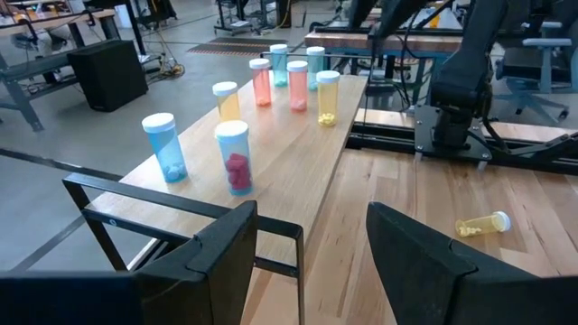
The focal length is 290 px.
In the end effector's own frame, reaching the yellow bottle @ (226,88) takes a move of 7.9 cm to the left, 2.5 cm up and 22.0 cm forward.
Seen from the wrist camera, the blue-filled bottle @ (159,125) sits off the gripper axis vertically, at 0.4 cm up.
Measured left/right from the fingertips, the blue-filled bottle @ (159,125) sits 12.0 cm to the left.
